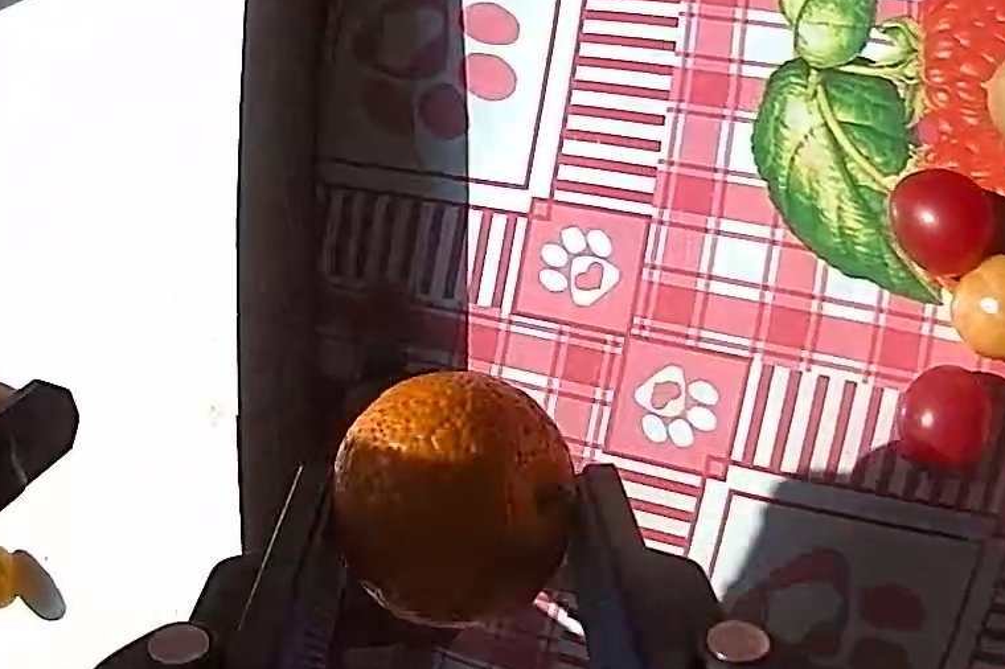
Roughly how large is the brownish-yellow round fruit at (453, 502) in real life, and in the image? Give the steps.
Real size ≈ 3.6 cm
Opposite edges: (453, 372), (453, 627)
Size in the image = 627 − 372 = 255 px
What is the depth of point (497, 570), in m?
0.105
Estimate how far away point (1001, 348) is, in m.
0.142
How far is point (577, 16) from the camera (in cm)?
19.8
